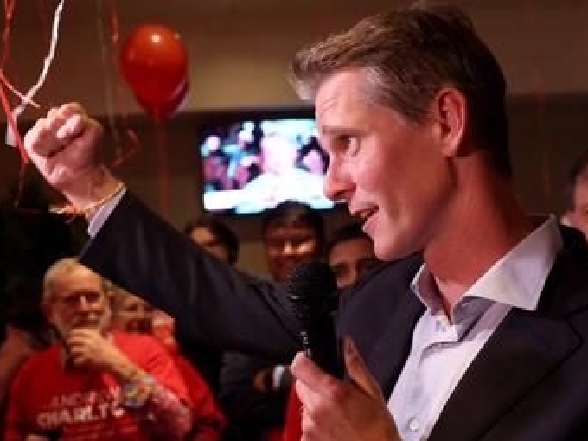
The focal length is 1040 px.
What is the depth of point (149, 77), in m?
4.262
